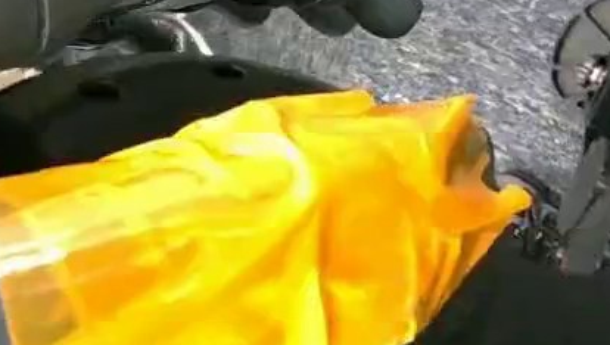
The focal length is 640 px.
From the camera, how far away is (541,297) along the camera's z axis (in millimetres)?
208

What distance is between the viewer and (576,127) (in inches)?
24.48

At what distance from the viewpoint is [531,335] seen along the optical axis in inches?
7.55

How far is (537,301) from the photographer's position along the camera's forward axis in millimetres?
205

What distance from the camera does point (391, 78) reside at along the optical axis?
0.745m

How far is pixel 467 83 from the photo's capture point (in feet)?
2.238

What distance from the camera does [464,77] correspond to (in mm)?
683

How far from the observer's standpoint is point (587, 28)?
0.579 meters

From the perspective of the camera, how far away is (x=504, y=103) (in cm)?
66.2
